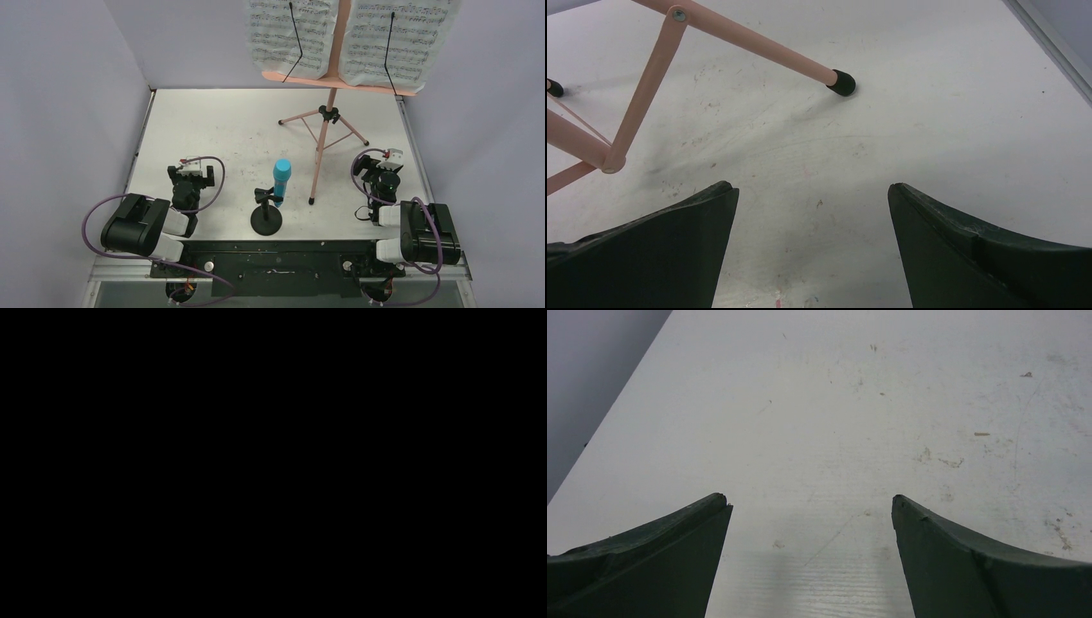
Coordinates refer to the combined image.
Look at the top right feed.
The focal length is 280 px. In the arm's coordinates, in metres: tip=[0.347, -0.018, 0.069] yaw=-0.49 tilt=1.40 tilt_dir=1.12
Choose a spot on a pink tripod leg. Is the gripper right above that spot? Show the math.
Pink tripod leg: pixel (752, 41)
Going straight down, the gripper lands at: (829, 223)
Error right in the image ≈ -0.037 m
Error up in the image ≈ 0.096 m
Image right, in the arm's axes = (cos(yaw), sin(yaw)) = (cos(-0.49), sin(-0.49)) = (0.882, -0.471)
Image up, in the arm's axes = (-sin(yaw), cos(yaw)) = (0.471, 0.882)
Move = error right · image right + error up · image up = -0.037 · (0.882, -0.471) + 0.096 · (0.471, 0.882) = (0.013, 0.102) m
Target = tip + move = (0.347, -0.018) + (0.013, 0.102) = (0.360, 0.084) m
Distance to move = √(0.013² + 0.102²) = 0.103 m
Lined up (within 0.02 m)? 0.103 ≥ 0.02, so no
